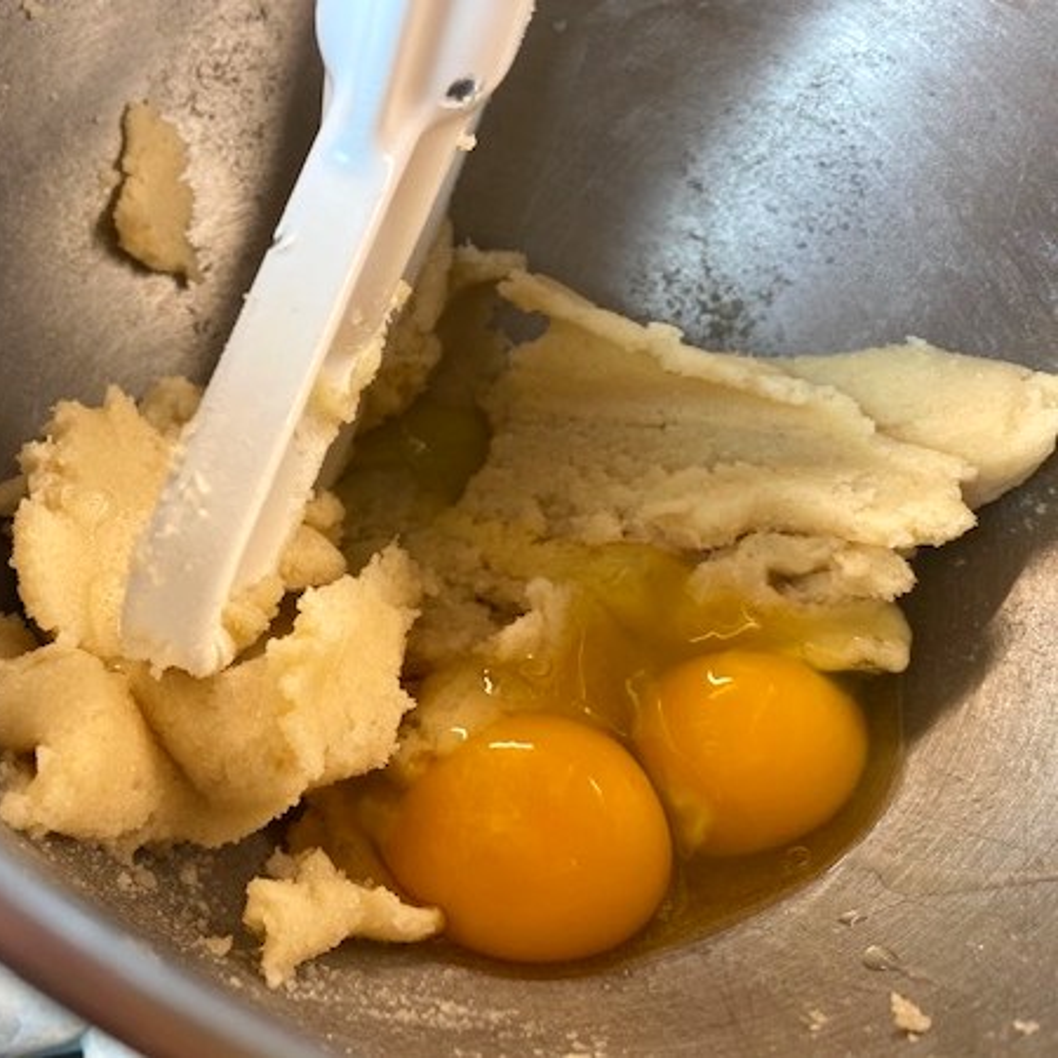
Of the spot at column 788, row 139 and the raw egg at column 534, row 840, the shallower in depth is the raw egg at column 534, row 840.
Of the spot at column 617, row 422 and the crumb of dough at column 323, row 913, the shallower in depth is the crumb of dough at column 323, row 913.
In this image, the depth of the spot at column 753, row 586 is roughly 0.379 meters.
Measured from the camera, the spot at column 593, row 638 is 0.383 meters away.
